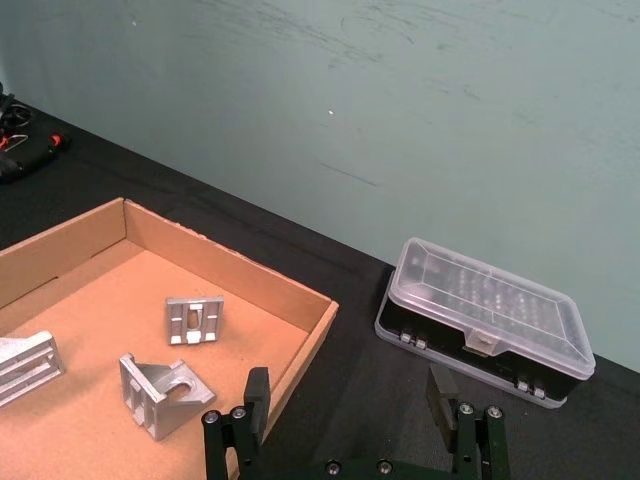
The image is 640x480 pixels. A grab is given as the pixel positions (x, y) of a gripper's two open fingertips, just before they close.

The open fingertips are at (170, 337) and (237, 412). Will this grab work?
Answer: No

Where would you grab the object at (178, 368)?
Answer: [[116, 362], [186, 452]]

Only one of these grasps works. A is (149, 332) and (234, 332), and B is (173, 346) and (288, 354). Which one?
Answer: A

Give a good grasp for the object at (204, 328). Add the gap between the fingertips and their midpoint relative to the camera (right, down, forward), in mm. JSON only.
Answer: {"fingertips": [[142, 343], [238, 321]], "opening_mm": 64, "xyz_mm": [-85, 61, 264]}

